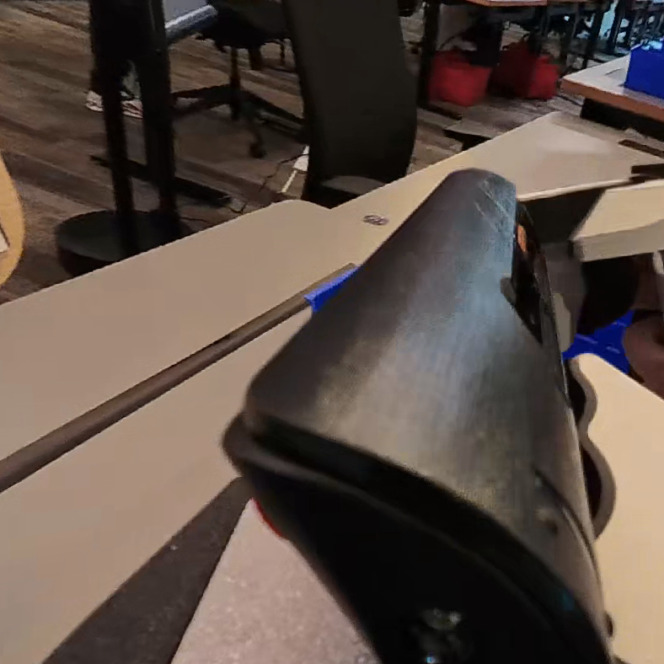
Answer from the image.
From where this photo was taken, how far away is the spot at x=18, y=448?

510 millimeters

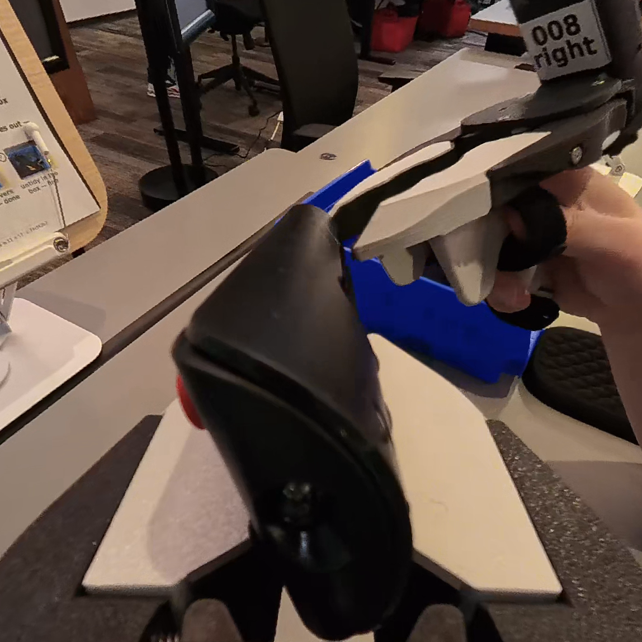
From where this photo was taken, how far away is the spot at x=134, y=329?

518 millimeters

